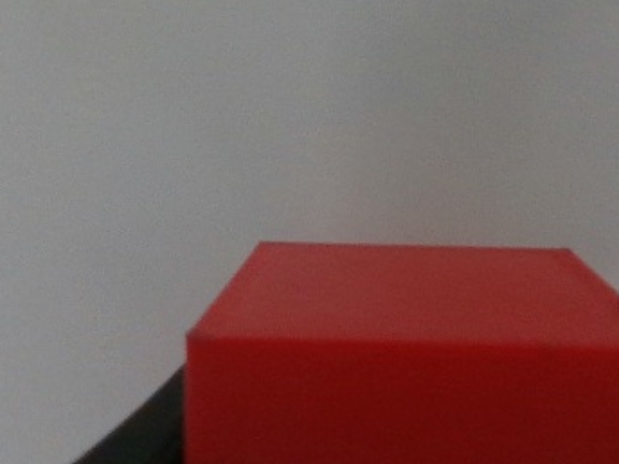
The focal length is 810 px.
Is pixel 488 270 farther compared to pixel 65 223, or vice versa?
pixel 65 223

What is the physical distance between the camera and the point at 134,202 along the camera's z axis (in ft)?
0.563

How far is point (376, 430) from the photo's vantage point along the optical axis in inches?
3.57

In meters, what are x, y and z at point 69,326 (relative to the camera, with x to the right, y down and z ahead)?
(-0.050, 0.020, 0.175)

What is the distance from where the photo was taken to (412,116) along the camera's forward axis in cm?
16.9

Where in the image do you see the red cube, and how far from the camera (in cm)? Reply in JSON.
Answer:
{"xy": [432, 383], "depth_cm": 9.0}

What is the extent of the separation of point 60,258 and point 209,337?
0.092 meters

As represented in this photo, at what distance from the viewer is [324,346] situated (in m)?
0.089

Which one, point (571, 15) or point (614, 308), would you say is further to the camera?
point (571, 15)

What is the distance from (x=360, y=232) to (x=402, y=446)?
0.085 meters

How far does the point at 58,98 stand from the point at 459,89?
3.23 inches

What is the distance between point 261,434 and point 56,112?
101 millimetres

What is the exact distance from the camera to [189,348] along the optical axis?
3.58 inches

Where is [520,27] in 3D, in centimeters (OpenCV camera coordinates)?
(4.4, -4.3, 16.6)

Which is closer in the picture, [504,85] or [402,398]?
[402,398]

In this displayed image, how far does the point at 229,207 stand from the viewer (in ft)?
0.565

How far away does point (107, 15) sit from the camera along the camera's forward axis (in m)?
0.166

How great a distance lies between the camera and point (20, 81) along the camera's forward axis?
6.59 inches
